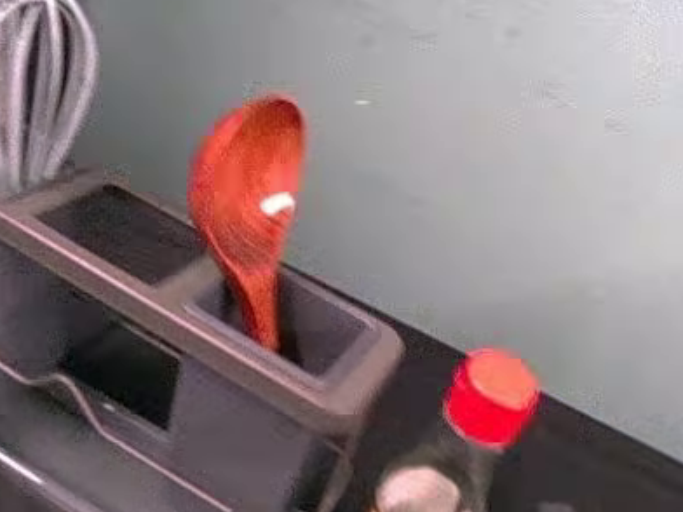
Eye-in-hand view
The vector from the surface at x=344, y=377 to the surface at x=591, y=112 has a length of 0.58 metres.
The camera depth at the surface at x=598, y=87 is 0.71 metres.
From the look of it, the surface at x=473, y=302 is 0.88 metres from the camera.
Of the surface at x=344, y=377 and the surface at x=483, y=155, the one nearer the lens is the surface at x=344, y=377.
